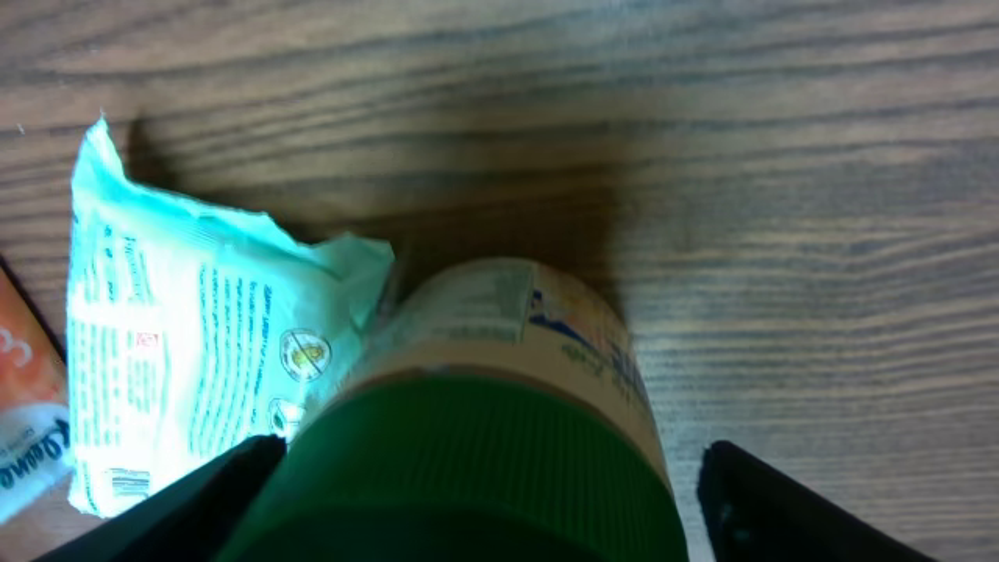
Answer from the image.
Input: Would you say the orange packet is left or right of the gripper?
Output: left
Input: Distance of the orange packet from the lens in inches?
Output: 6
